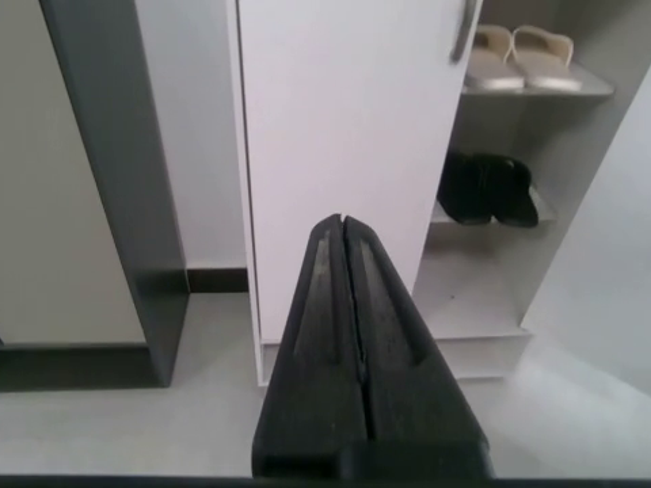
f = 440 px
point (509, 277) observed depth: 0.849 m.
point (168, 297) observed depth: 0.830 m.
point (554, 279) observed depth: 0.715 m.
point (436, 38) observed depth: 0.477 m.
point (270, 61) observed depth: 0.476 m.
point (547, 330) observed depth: 0.770 m.
